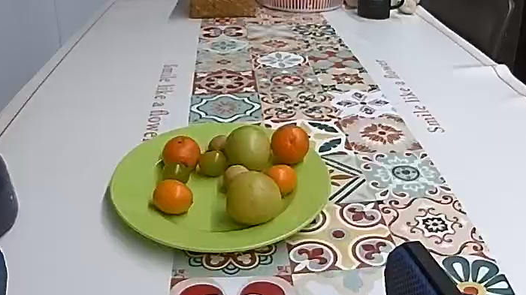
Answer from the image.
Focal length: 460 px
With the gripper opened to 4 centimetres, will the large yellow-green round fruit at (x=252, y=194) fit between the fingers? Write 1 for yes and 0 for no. 0
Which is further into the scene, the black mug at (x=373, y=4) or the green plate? The black mug
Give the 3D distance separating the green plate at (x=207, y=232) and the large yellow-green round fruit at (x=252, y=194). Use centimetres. 5.3 centimetres
